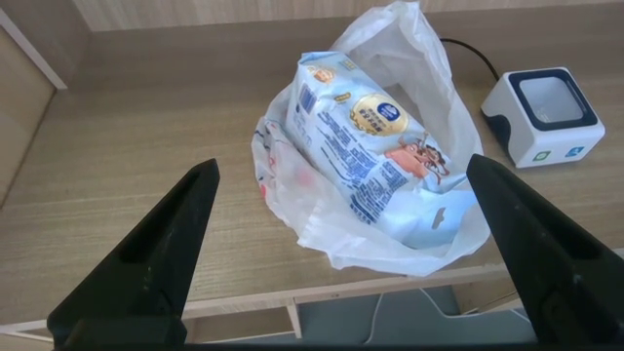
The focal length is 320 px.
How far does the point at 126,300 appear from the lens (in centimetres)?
6.9

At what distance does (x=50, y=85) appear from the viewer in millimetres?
441

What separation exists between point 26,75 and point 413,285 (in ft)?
1.809

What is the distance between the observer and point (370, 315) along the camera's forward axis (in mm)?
991

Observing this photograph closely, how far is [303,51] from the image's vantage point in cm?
51.5

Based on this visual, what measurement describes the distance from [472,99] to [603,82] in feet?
0.755

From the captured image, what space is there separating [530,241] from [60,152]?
0.492 m

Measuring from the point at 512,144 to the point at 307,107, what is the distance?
267 mm

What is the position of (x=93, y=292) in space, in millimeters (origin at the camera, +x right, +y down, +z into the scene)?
(-49, 23, 70)

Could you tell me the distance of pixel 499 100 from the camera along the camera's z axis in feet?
1.356

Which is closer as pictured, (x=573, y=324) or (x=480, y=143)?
(x=573, y=324)

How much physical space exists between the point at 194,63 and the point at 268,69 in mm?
116

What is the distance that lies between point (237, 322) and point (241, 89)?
24.31 inches

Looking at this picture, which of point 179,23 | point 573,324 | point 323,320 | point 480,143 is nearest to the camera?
point 573,324

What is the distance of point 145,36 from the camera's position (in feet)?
1.701

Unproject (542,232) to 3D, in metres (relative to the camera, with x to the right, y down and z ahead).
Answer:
(0.060, 0.012, 0.085)

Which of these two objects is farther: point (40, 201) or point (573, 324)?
point (40, 201)

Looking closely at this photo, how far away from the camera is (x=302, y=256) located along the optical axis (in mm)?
341

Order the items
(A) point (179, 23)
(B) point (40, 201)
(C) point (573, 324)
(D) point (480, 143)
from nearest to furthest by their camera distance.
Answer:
(C) point (573, 324) < (D) point (480, 143) < (B) point (40, 201) < (A) point (179, 23)

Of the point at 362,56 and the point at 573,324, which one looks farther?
the point at 362,56

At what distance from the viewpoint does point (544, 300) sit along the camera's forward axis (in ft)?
0.275

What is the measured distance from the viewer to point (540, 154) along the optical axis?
0.389 meters

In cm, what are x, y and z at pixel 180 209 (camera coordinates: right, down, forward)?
(-4.1, 0.6, 9.7)
